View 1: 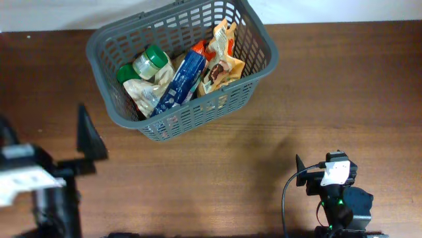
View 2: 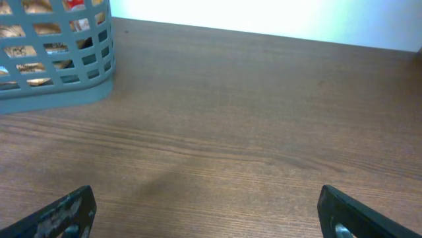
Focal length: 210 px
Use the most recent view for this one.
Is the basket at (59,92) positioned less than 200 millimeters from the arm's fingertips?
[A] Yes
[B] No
B
